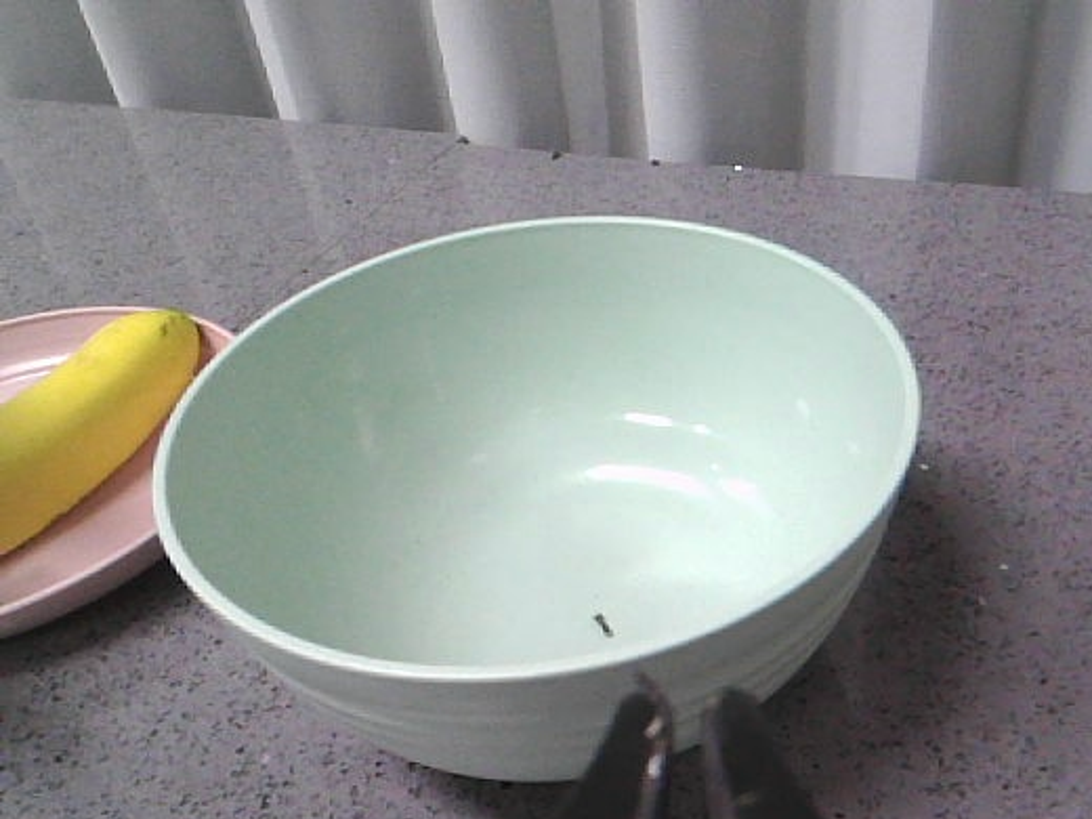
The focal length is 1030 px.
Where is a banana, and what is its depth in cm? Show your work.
Location: (80, 421)
Endpoints: (48, 375), (119, 466)
Size in pixels = √((119 − 48)² + (466 − 375)²) = 115 px
Real size ≈ 4.4 cm
Depth = focal length × real size ÷ size in pixels = 1030 × 4.4 ÷ 115 = 39.4 cm
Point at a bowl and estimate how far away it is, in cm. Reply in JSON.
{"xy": [526, 467], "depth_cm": 36.5}
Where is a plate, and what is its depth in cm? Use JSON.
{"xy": [99, 544], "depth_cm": 37.6}
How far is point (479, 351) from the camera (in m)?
0.357
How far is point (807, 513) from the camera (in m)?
0.323
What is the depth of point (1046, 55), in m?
0.554
